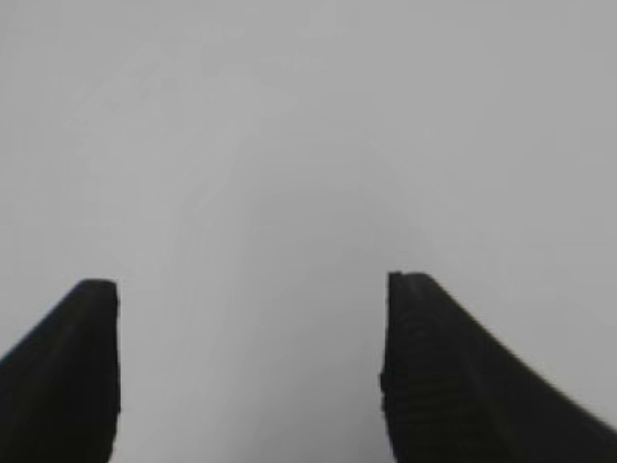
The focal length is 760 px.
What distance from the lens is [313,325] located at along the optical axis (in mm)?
384

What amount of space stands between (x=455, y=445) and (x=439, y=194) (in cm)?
35.1

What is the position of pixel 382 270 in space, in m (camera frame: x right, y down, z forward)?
(0.039, 0.020, 0.404)

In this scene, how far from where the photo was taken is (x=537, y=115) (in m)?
0.471

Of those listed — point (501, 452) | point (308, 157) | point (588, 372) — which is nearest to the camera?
point (501, 452)

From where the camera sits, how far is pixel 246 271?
0.397m

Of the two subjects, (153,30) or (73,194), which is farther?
(153,30)

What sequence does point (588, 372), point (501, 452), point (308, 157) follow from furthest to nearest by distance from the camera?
1. point (308, 157)
2. point (588, 372)
3. point (501, 452)

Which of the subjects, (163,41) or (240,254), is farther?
(163,41)

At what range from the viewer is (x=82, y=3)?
0.494m

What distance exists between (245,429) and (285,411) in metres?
0.021

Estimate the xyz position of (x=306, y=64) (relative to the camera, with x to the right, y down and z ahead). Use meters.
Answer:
(-0.001, -0.107, 0.480)

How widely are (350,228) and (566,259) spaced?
115 millimetres

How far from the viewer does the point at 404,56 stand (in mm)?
491

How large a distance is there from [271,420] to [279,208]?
11.8cm

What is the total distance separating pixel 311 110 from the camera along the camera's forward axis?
1.509 ft

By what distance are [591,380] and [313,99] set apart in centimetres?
21.7

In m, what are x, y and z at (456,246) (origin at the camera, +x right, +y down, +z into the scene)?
(0.080, 0.008, 0.416)

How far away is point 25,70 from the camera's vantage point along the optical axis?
45.9cm

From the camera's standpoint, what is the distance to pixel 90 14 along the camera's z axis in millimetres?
489

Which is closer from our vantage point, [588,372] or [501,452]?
[501,452]

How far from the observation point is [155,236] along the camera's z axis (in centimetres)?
40.4

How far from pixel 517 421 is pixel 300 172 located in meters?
0.358
